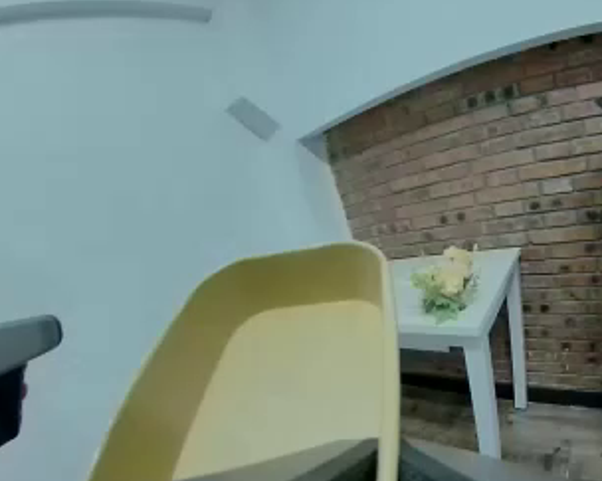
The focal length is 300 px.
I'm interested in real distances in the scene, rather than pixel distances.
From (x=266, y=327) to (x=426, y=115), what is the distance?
1156mm

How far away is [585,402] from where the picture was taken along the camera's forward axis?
75.8 cm

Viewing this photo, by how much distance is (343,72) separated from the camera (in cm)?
114.4

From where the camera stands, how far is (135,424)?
0.14 m

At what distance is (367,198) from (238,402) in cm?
131.3

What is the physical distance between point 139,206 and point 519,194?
4.347 ft

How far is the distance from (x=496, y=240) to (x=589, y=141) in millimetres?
487

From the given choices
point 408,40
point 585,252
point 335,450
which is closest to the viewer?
point 335,450

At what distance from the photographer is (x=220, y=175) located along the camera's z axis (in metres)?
1.27

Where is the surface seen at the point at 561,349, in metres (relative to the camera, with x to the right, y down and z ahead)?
(1.018, 0.407, 0.836)

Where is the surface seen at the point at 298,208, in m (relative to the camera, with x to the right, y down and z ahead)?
(-0.015, -0.143, 1.400)

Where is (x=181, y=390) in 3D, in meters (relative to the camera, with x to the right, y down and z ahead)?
(-0.069, 0.078, 0.153)

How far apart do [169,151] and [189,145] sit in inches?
3.43

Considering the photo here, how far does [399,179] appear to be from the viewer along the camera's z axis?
4.069 ft

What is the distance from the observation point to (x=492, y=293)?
0.65 metres

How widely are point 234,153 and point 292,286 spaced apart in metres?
1.22

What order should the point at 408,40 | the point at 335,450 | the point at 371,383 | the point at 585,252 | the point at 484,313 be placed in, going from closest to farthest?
the point at 335,450, the point at 371,383, the point at 484,313, the point at 585,252, the point at 408,40

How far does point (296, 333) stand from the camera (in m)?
0.18

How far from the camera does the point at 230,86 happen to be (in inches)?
51.60

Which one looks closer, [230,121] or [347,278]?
[347,278]

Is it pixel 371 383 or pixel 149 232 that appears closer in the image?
pixel 371 383

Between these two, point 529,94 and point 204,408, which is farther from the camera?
point 529,94

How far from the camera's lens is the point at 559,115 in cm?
72.6
